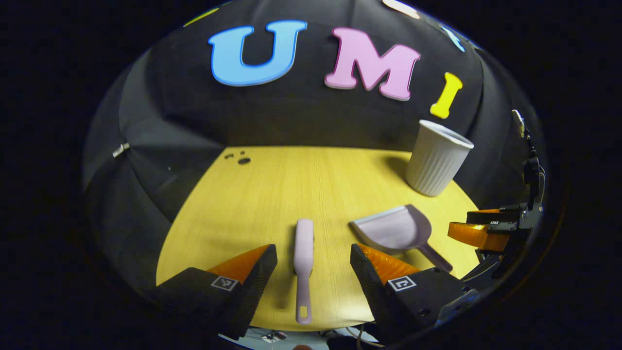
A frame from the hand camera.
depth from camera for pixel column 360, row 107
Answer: 46.3 cm
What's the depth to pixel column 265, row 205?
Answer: 35.9 cm
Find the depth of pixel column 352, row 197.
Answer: 39.6 cm
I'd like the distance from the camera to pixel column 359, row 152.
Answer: 61.4 cm
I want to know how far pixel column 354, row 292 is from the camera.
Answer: 18.9 cm
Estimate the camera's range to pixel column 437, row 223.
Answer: 30.8 cm
